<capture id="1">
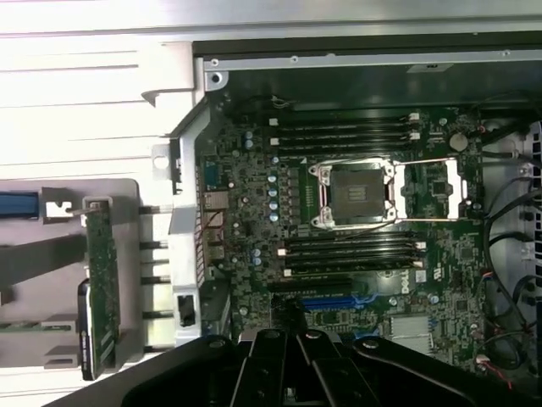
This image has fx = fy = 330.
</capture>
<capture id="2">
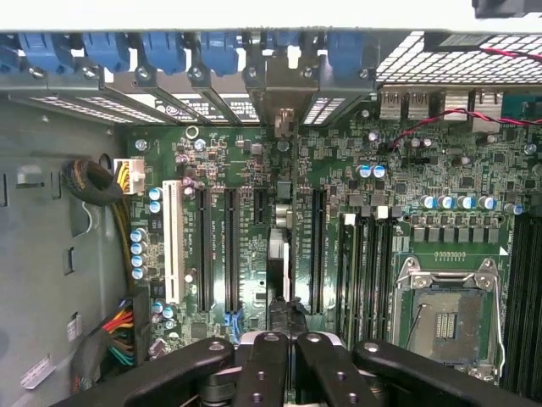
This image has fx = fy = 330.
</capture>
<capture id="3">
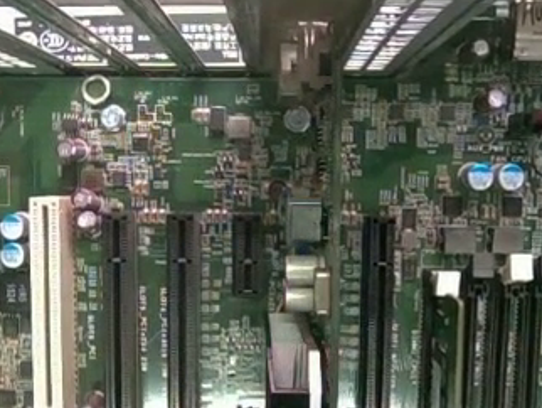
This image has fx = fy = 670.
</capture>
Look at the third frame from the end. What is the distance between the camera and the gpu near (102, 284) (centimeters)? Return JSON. {"value_cm": 31.6}
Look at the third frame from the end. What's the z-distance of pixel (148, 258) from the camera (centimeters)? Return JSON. {"value_cm": 37.6}
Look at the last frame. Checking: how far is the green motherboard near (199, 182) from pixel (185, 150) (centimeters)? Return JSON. {"value_cm": 1.1}
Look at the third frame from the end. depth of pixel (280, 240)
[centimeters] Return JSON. {"value_cm": 35.9}
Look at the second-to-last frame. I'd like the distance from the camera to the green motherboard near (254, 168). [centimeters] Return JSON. {"value_cm": 23.5}
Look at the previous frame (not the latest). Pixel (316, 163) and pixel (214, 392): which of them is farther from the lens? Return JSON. {"value": "pixel (316, 163)"}
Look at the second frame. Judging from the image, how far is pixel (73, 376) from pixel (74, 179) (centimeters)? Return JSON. {"value_cm": 10.9}
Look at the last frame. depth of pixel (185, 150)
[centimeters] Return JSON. {"value_cm": 21.2}
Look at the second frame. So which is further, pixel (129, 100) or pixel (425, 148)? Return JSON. {"value": "pixel (425, 148)"}
